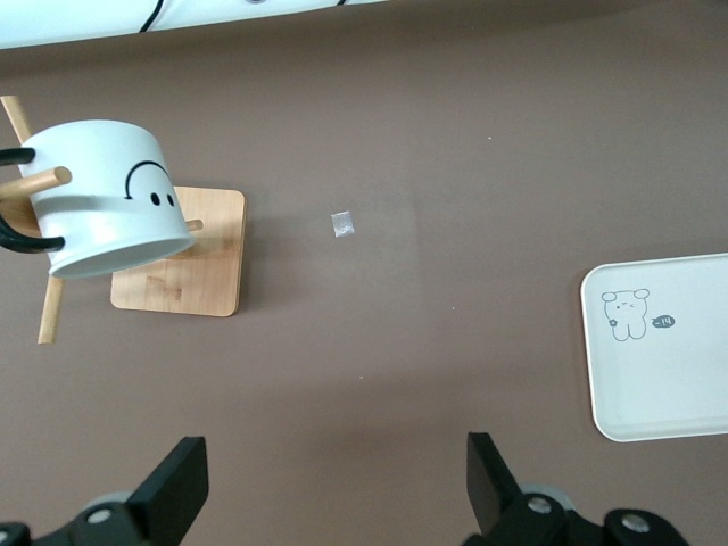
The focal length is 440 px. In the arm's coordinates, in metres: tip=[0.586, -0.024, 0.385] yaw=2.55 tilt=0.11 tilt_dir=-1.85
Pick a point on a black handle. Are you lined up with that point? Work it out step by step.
Black handle: pixel (16, 241)
Where the gripper would land: (370, 331)
Offset right in the image: about -0.192 m
Offset up in the image: about 0.088 m
Image right, in the arm's axes = (cos(yaw), sin(yaw)) = (cos(2.55), sin(2.55)) = (-0.830, 0.558)
Image up, in the arm's axes = (-sin(yaw), cos(yaw)) = (-0.558, -0.830)
Move = offset right * image right + offset up * image up = -0.192 * (-0.830, 0.558) + 0.088 * (-0.558, -0.830) = (0.110, -0.180) m
Target = tip + move = (0.586, -0.024) + (0.110, -0.180) = (0.696, -0.204) m
Distance to move = sqrt(0.110^2 + (-0.180)^2) = 0.211 m
Lined up (within 0.02 m)? 0.211 >= 0.02, so no
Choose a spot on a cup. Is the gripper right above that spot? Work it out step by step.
Cup: pixel (115, 218)
Where the gripper would land: (370, 331)
Offset right in the image: about -0.150 m
Offset up in the image: about 0.104 m
Image right, in the arm's axes = (cos(yaw), sin(yaw)) = (cos(2.55), sin(2.55)) = (-0.830, 0.558)
Image up, in the arm's axes = (-sin(yaw), cos(yaw)) = (-0.558, -0.830)
Move = offset right * image right + offset up * image up = -0.150 * (-0.830, 0.558) + 0.104 * (-0.558, -0.830) = (0.066, -0.170) m
Target = tip + move = (0.586, -0.024) + (0.066, -0.170) = (0.652, -0.194) m
Distance to move = sqrt(0.066^2 + (-0.170)^2) = 0.182 m
Lined up (within 0.02 m)? 0.182 >= 0.02, so no
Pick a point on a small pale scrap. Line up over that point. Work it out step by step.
Small pale scrap: pixel (342, 222)
Where the gripper would land: (370, 331)
Offset right in the image: about -0.032 m
Offset up in the image: about 0.137 m
Image right, in the arm's axes = (cos(yaw), sin(yaw)) = (cos(2.55), sin(2.55)) = (-0.830, 0.558)
Image up, in the arm's axes = (-sin(yaw), cos(yaw)) = (-0.558, -0.830)
Move = offset right * image right + offset up * image up = -0.032 * (-0.830, 0.558) + 0.137 * (-0.558, -0.830) = (-0.050, -0.132) m
Target = tip + move = (0.586, -0.024) + (-0.050, -0.132) = (0.536, -0.156) m
Distance to move = sqrt((-0.050)^2 + (-0.132)^2) = 0.141 m
Lined up before the move (within 0.02 m)? 0.141 >= 0.02, so no
